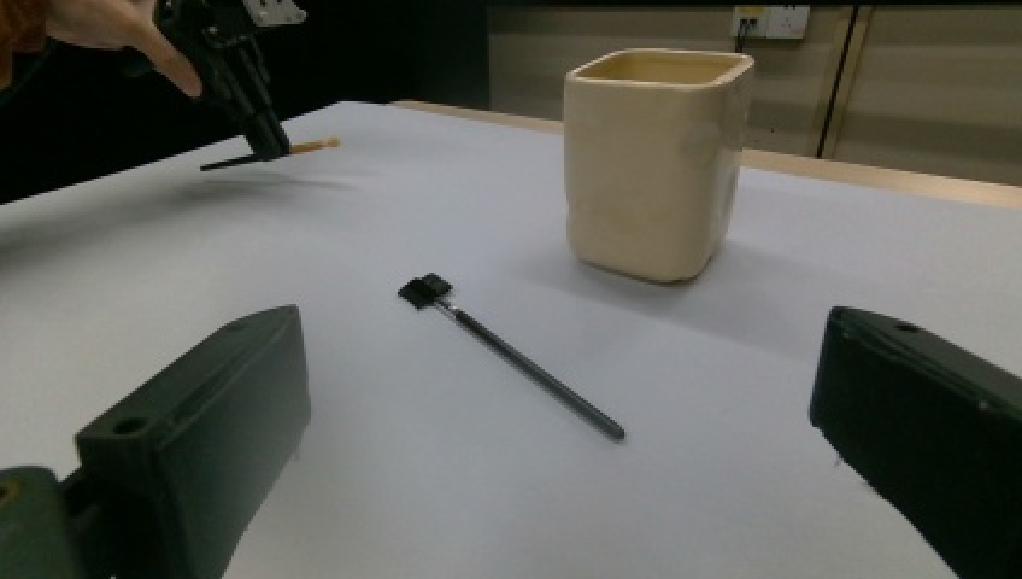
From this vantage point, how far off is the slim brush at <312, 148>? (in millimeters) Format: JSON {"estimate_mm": 531}
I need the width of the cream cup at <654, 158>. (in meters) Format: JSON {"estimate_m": 0.096}
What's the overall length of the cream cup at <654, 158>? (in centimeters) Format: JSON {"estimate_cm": 13.6}
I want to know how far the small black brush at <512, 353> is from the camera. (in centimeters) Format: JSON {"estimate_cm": 25.7}
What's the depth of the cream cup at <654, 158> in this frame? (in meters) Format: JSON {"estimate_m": 0.256}
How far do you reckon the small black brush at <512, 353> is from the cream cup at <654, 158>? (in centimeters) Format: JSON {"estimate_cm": 11.8}
